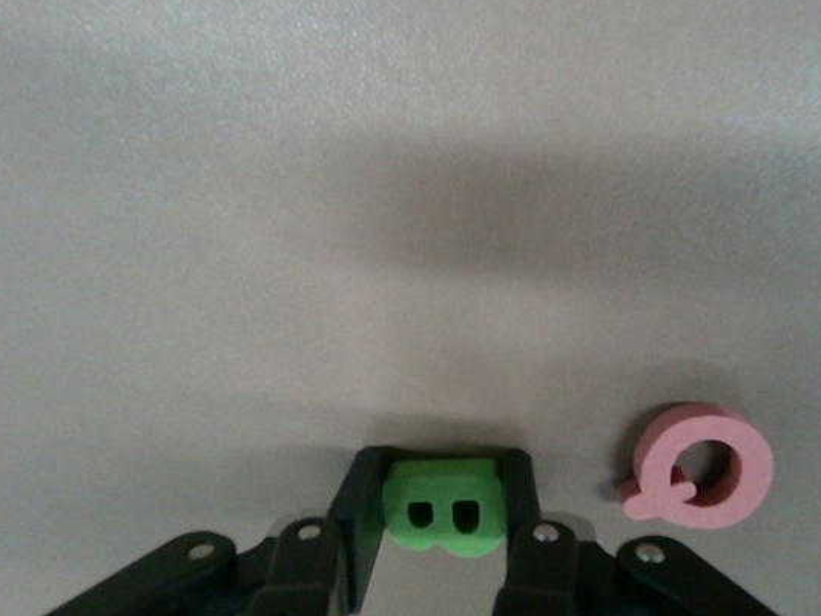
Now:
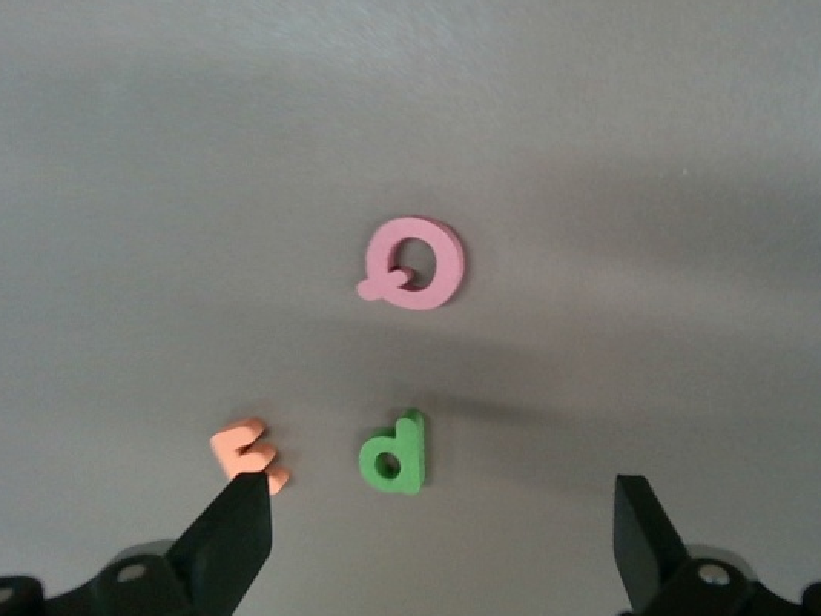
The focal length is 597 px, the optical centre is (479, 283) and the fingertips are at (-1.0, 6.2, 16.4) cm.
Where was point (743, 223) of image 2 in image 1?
out of view
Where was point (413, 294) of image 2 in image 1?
[703, 510]
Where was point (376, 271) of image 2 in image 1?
[655, 484]
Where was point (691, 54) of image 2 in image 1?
out of view
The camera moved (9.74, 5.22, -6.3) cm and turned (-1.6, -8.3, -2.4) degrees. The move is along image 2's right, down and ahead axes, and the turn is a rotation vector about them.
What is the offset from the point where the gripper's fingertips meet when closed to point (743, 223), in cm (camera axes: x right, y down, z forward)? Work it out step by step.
Same point in image 1: out of view, so can't triangulate
Estimated depth ≈ 18.7 cm
Right of the camera = (x − centre x) × depth ÷ focal length = (743 − 479) × 18.7 ÷ 597 = 8.3 cm
Down from the camera = (y − centre y) × depth ÷ focal length = (223 − 283) × 18.7 ÷ 597 = -1.9 cm
Offset = (right, down, depth) − fingertips = (8.3, -1.9, 18.7) − (-1.0, 6.2, 16.4) = (9.3, -8.1, 2.3) cm
Would closing now pinch that exact spot? no
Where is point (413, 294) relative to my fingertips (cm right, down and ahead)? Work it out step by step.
Same point in image 1: (703, 510)
Lens distortion: small
With the camera's turn undone = (703, 510) rotated by (1.6, 8.3, 2.4) degrees = (795, 517)
Shift in x = 795 − 413 = 382 px
Pixels from centre = 795 − 479 = 316 px
Depth = (focal length × move right − pixels from centre × move ahead) ÷ shift = (597 × 9.74 − 316 × (-6.3)) ÷ 382 = (5814.78 − (-1990.8)) ÷ 382 = 7805.58 ÷ 382 = 20.4 cm
Right of the camera = (x − centre x) × depth ÷ focal length = (413 − 479) × 20.4 ÷ 597 = -2.3 cm
Down from the camera = (y − centre y) × depth ÷ focal length = (294 − 283) × 20.4 ÷ 597 = 0.4 cm
Offset = (right, down, depth) − fingertips = (-2.3, 0.4, 20.4) − (-1.0, 6.2, 16.4) = (-1.3, -5.8, 4.0) cm
Would closing now pinch that exact spot? no
